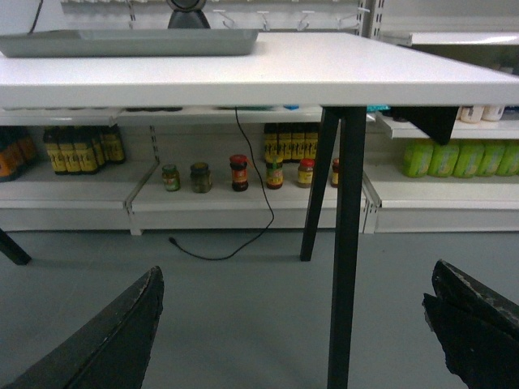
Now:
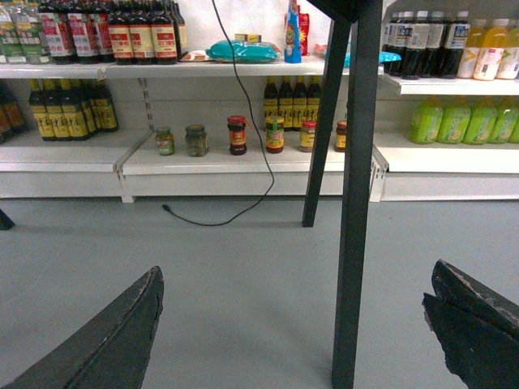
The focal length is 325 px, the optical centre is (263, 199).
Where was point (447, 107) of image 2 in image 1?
[436, 144]
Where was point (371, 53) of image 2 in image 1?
[356, 150]
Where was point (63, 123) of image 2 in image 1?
[75, 159]
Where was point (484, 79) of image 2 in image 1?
[470, 121]
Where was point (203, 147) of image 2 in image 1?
[207, 184]
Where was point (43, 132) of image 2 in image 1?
[55, 167]
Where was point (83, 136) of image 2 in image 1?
[93, 170]
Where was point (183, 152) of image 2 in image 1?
[188, 187]
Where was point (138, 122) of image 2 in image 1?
[144, 154]
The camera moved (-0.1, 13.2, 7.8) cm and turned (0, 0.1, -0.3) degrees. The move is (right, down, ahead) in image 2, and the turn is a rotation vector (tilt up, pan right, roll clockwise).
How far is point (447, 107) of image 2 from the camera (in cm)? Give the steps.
Same point in image 1: (436, 144)
Lens distortion: small
Corrected for the turn = (436, 144) rotated by (0, -0.1, 0.3) degrees = (436, 145)
Parallax in y = 145 - 107 = 38 px
Pixels from centre = 145 - 199 = -54 px
Depth = (focal length * move down - pixels from centre * move ahead) / parallax = (325 * 13.2 - (-54) * 7.8) / 38 = (4290 - (-421.2)) / 38 = 4711.2 / 38 = 124.0 cm
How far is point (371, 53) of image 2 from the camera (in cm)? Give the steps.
Same point in image 1: (356, 150)
Lens distortion: small
Corrected for the turn = (356, 150) rotated by (0, -0.1, 0.3) degrees = (356, 151)
Parallax in y = 151 - 53 = 98 px
Pixels from centre = 151 - 199 = -48 px
Depth = (focal length * move down - pixels from centre * move ahead) / parallax = (325 * 13.2 - (-48) * 7.8) / 98 = (4290 - (-374.4)) / 98 = 4664.4 / 98 = 47.6 cm
